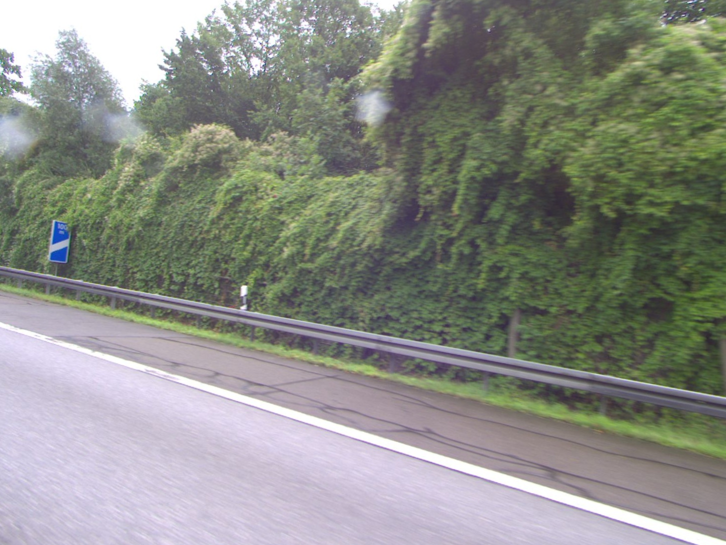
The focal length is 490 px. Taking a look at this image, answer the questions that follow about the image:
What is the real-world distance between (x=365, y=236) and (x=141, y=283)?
952 centimetres

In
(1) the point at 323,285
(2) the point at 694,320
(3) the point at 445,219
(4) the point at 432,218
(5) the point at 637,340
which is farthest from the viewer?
(1) the point at 323,285

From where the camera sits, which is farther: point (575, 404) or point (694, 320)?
point (575, 404)

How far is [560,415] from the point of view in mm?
7744

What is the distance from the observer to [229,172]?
53.0ft

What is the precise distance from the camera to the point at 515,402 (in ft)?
28.1

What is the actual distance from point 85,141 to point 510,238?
20722mm

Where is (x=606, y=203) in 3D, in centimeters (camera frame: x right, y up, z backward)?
(426, 115, -871)

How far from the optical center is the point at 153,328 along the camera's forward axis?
1239 centimetres

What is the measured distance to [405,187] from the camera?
440 inches

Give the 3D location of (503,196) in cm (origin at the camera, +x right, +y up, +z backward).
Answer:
(276, 143, -976)

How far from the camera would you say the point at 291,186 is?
47.1 feet

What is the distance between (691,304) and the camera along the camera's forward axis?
8600 mm

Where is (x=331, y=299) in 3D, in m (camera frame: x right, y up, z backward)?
(-0.82, -0.69, -12.90)

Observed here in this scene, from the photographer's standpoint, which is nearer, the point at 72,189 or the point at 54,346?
the point at 54,346

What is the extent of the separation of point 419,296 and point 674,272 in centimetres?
526

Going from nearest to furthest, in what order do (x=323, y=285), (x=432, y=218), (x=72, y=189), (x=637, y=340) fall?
(x=637, y=340) < (x=432, y=218) < (x=323, y=285) < (x=72, y=189)

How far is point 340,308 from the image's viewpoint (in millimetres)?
12699

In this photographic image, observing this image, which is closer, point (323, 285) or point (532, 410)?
point (532, 410)

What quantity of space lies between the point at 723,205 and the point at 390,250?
6.38 metres

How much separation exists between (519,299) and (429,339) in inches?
99.6

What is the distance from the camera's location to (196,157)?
53.4 ft

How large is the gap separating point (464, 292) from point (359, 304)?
2.82 meters
